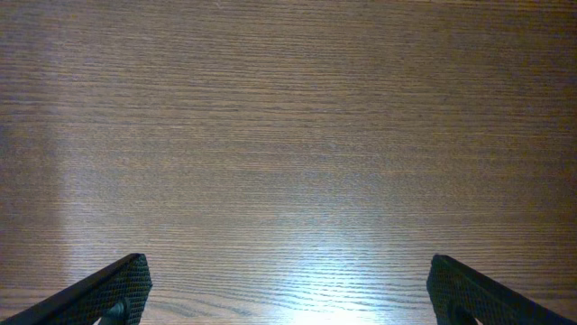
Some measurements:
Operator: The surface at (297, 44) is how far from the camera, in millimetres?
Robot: approximately 236 mm
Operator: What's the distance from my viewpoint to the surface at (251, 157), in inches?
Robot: approximately 9.7 in
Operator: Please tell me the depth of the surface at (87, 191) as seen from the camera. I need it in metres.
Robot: approximately 0.242 m
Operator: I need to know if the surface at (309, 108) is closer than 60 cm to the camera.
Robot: yes
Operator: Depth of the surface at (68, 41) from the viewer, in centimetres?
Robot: approximately 22.5 cm
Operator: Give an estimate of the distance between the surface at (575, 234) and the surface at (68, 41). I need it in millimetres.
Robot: approximately 475 mm
